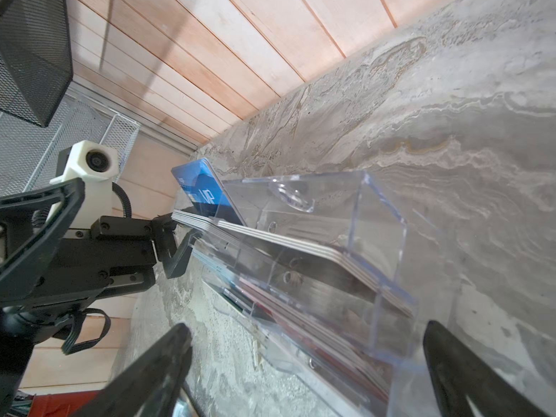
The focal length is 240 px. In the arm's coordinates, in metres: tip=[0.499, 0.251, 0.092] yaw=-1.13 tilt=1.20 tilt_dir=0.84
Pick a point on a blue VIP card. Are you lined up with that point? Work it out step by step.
Blue VIP card: pixel (194, 175)
Where the gripper would land if lowered vertically: (394, 343)
Offset right in the picture ≈ -0.069 m
Offset up in the picture ≈ 0.093 m
Picture right, in the arm's axes = (cos(yaw), sin(yaw)) = (cos(-1.13), sin(-1.13)) = (0.427, -0.904)
Picture up, in the arm's axes = (-sin(yaw), cos(yaw)) = (0.904, 0.427)
Move = offset right × picture right + offset up × picture up = -0.069 × (0.427, -0.904) + 0.093 × (0.904, 0.427) = (0.055, 0.102) m
New position = tip + move = (0.499, 0.251) + (0.055, 0.102) = (0.554, 0.353) m
Distance to move = √(0.055² + 0.102²) = 0.116 m
Lined up (within 0.02 m)? 0.116 ≥ 0.02, so no
